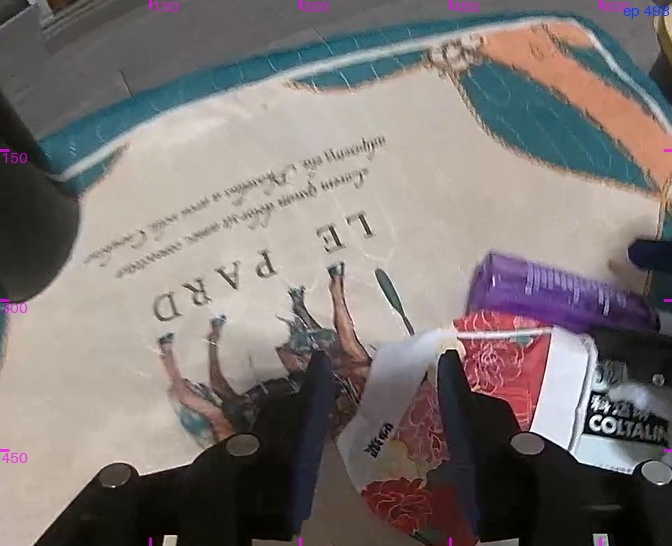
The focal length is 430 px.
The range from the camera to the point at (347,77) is 23.7 cm.
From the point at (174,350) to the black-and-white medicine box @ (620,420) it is 18.5 cm.
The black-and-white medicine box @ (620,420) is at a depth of 12.5 cm.
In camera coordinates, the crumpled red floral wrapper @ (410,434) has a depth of 13.6 cm.
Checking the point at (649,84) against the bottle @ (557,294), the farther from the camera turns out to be the point at (649,84).
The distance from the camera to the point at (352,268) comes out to 19.5 cm.
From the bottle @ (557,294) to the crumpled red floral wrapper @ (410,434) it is 8.1 cm.
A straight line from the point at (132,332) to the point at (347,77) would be 18.4 cm long.
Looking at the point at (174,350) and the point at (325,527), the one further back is the point at (174,350).
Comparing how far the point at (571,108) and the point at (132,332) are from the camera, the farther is the point at (571,108).
